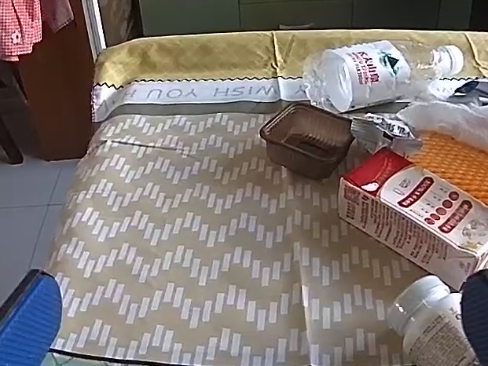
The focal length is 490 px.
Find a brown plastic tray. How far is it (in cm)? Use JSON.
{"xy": [306, 138], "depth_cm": 39.7}
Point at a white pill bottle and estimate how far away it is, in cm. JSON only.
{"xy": [442, 346], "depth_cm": 22.1}
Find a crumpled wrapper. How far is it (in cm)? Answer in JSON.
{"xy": [379, 128], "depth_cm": 36.3}
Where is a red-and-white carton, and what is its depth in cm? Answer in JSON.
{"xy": [418, 213], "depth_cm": 30.8}
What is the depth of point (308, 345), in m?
0.269
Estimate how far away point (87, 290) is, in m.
0.307
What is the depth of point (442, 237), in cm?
28.9
